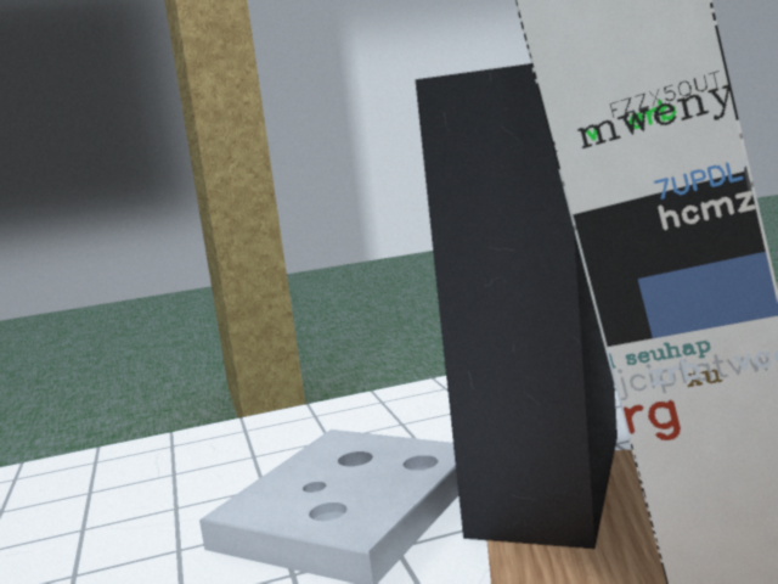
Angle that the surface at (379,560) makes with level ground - 90 degrees
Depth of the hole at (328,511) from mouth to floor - 3mm
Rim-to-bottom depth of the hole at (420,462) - 4mm
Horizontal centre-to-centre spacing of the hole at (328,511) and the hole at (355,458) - 38mm
